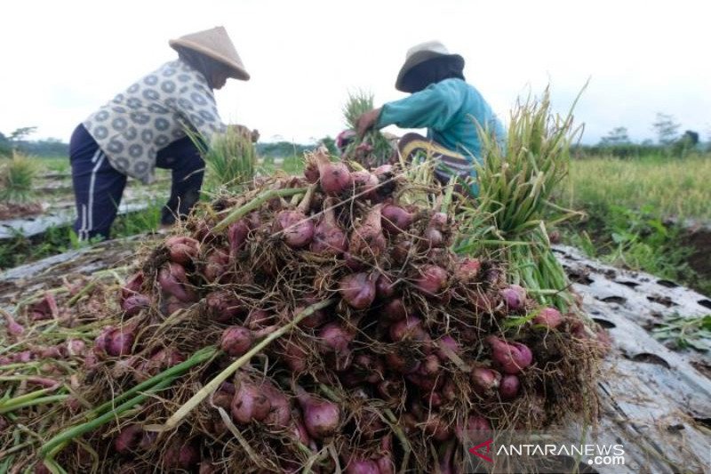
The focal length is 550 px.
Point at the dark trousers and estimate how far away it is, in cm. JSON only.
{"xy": [112, 183], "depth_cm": 251.4}
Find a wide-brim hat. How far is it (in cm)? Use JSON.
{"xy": [214, 49], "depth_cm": 253.8}
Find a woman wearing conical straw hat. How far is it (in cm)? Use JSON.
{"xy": [153, 132], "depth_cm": 247.8}
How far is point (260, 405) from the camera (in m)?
0.820
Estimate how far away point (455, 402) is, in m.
0.897
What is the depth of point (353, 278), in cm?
87.2
